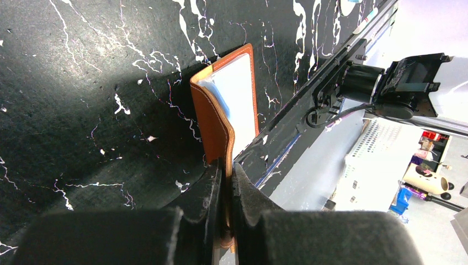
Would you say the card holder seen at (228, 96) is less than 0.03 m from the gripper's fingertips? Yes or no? No.
